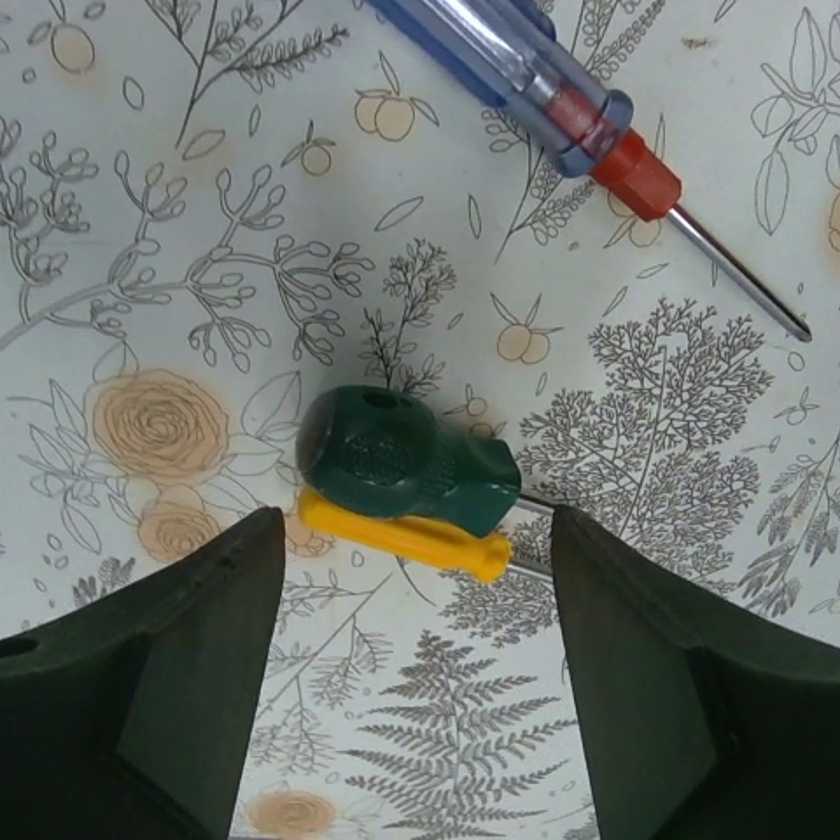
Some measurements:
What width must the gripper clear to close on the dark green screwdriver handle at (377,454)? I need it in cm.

3.0 centimeters

